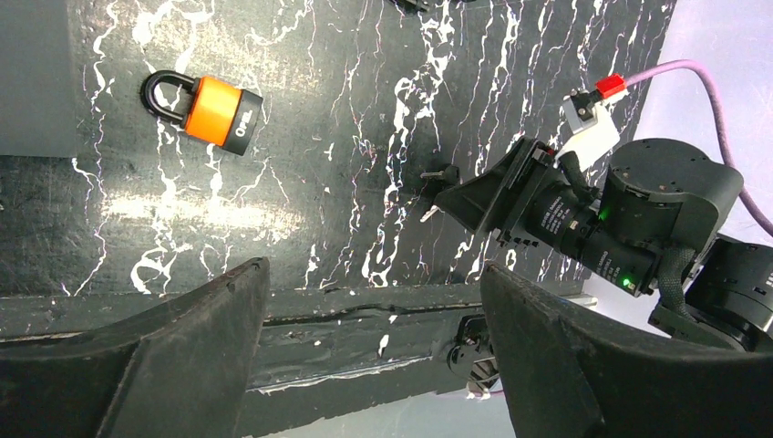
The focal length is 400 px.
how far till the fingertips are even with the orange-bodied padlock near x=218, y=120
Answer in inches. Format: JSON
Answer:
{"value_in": 6}
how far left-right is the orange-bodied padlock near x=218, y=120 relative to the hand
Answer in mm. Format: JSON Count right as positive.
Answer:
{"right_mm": -109}
